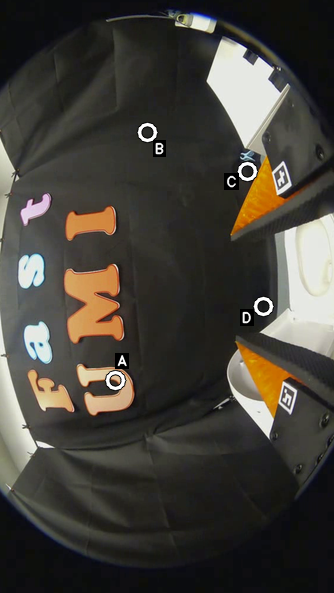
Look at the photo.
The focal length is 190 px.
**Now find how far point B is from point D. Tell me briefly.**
Around 1497 mm, point to point.

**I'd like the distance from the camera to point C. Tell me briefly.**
Looks like 1073 mm.

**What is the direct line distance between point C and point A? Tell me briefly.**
Estimated: 1745 mm.

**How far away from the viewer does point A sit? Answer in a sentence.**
I'd estimate 939 mm.

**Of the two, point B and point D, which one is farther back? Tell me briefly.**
point D

